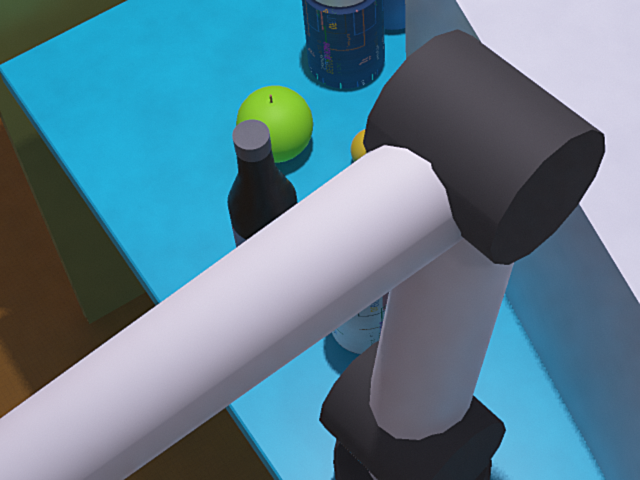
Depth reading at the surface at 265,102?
It's 130.9 cm away.

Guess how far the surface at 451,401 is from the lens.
Estimated at 99.8 cm.

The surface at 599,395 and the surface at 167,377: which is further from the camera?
The surface at 599,395 is deeper.

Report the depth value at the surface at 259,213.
The depth is 114.0 cm.

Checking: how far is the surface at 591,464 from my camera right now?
Its depth is about 116.6 cm.

